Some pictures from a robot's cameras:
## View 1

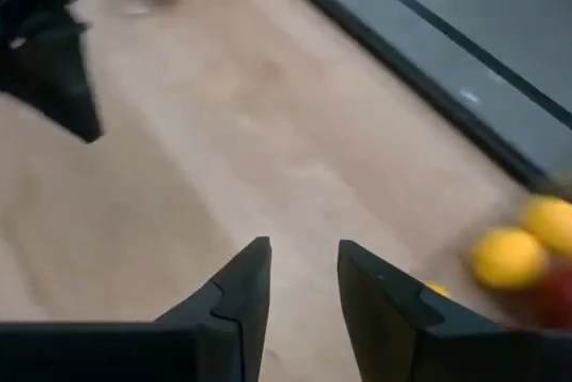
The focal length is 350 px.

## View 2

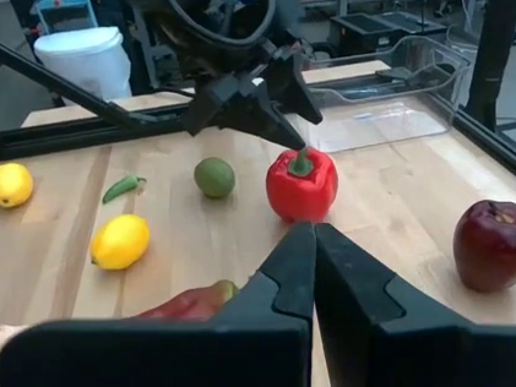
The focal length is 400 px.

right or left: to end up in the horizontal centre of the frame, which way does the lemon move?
right
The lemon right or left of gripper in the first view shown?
right
